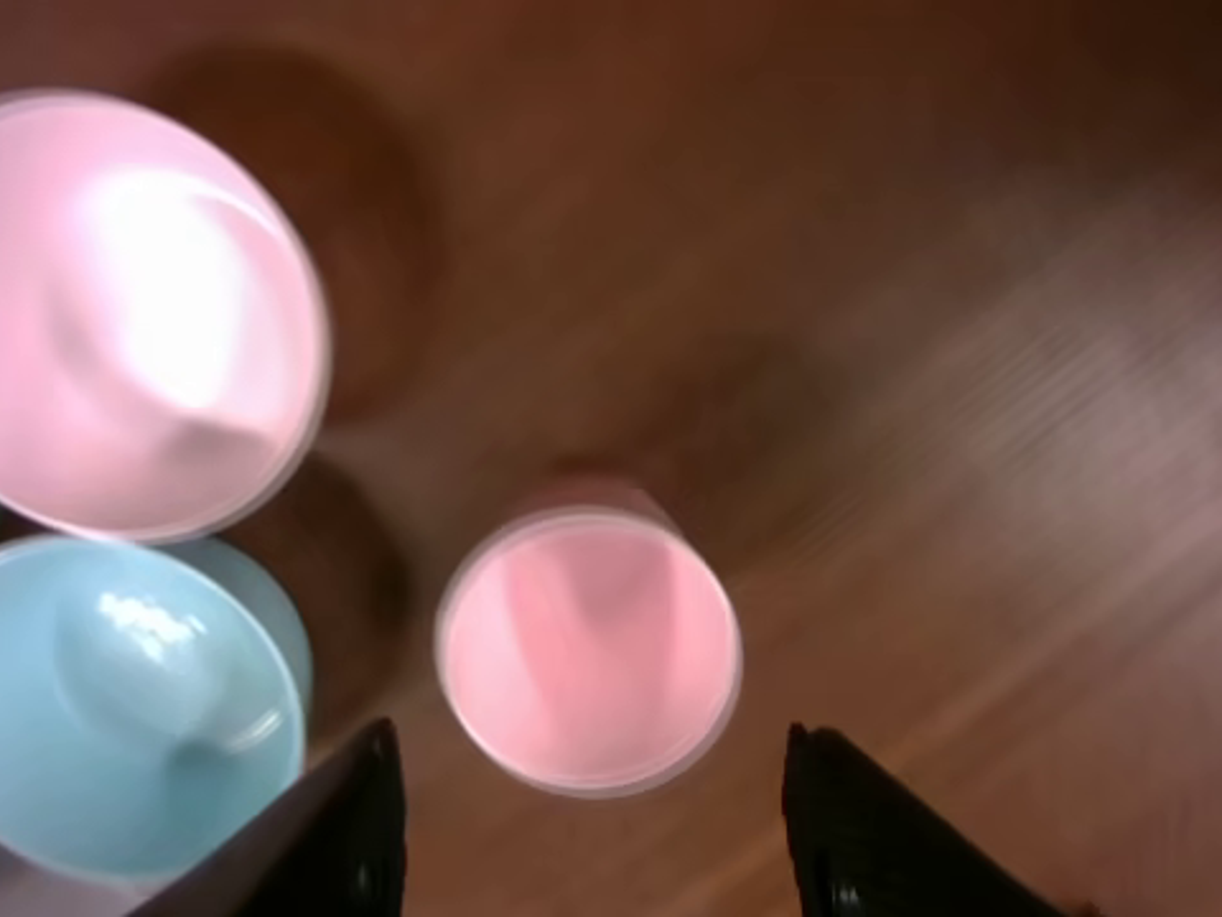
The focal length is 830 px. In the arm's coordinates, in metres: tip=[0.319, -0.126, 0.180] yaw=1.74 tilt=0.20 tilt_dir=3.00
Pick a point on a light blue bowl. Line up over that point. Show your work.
Light blue bowl: at (100, 686)
Where the gripper would land: (584, 427)
Error right in the image ≈ -0.175 m
Error up in the image ≈ -0.094 m
Image right, in the arm's axes = (cos(yaw), sin(yaw)) = (cos(1.74), sin(1.74)) = (-0.168, 0.986)
Image up, in the arm's axes = (-sin(yaw), cos(yaw)) = (-0.986, -0.168)
Move = error right · image right + error up · image up = -0.175 · (-0.168, 0.986) + (-0.094) · (-0.986, -0.168) = (0.122, -0.157) m
Target = tip + move = (0.319, -0.126) + (0.122, -0.157) = (0.441, -0.283) m
Distance to move = √(0.122² + (-0.157)²) = 0.199 m
Lined up to begin with (within 0.02 m)? 0.199 ≥ 0.02, so no
